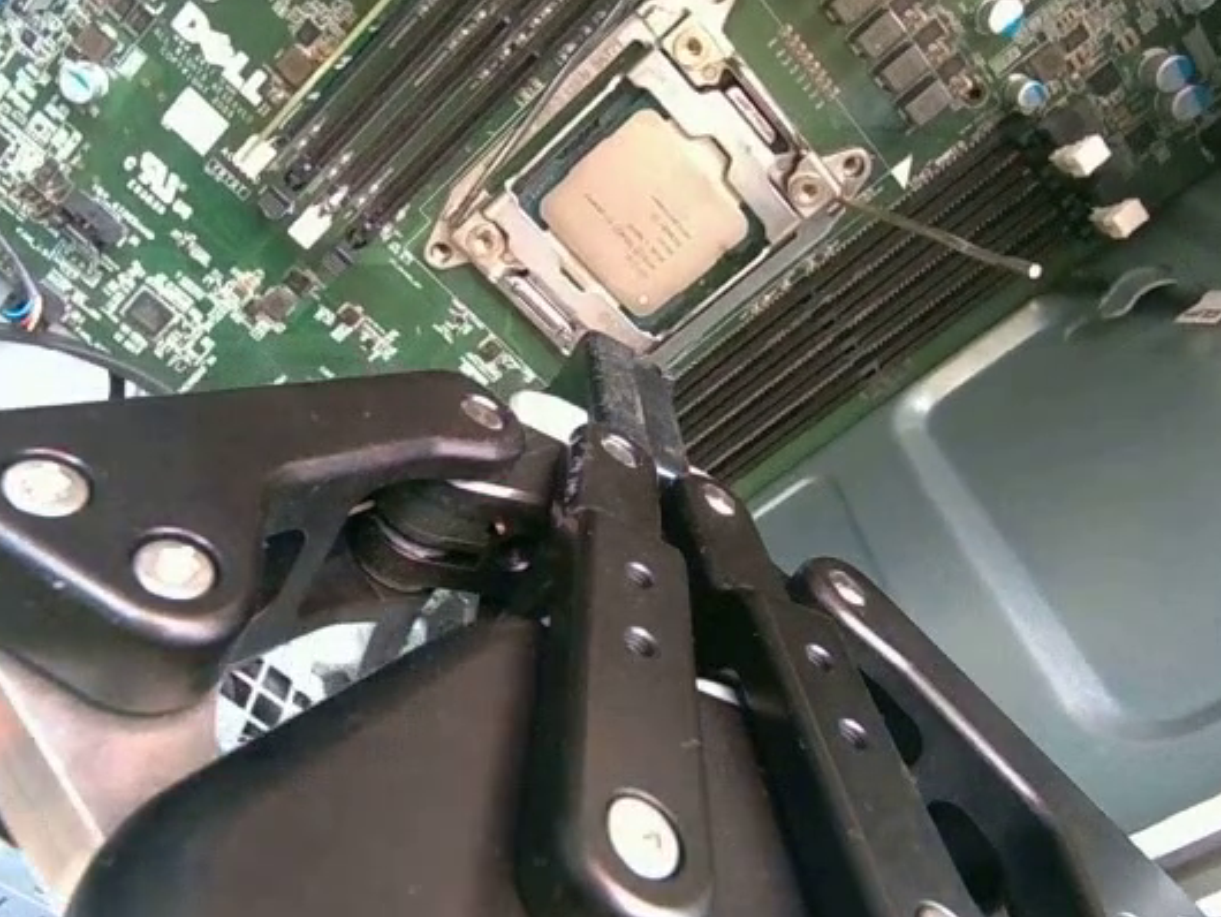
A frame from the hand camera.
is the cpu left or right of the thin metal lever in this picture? Left
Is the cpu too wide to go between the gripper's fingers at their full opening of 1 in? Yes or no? Yes
